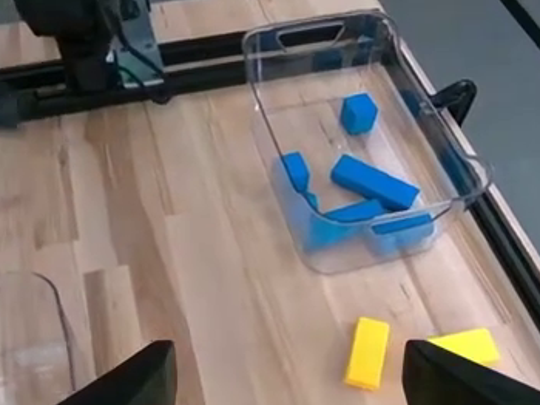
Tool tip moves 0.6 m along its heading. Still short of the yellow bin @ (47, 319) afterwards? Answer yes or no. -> No
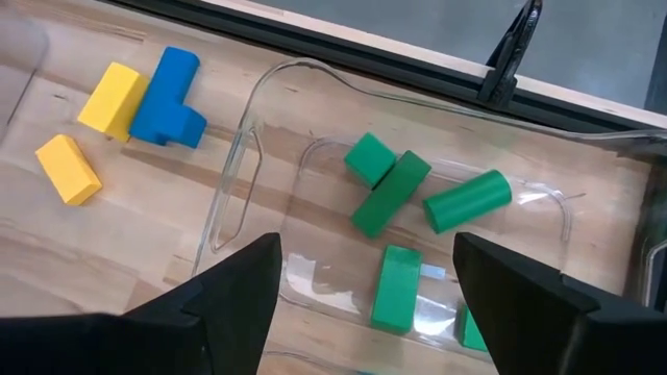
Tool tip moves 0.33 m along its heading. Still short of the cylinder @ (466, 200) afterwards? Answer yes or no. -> No
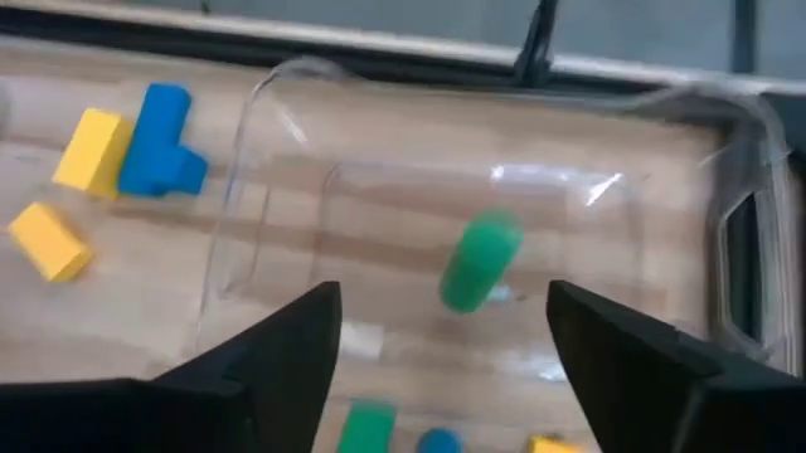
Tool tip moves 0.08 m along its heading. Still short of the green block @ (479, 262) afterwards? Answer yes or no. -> Yes
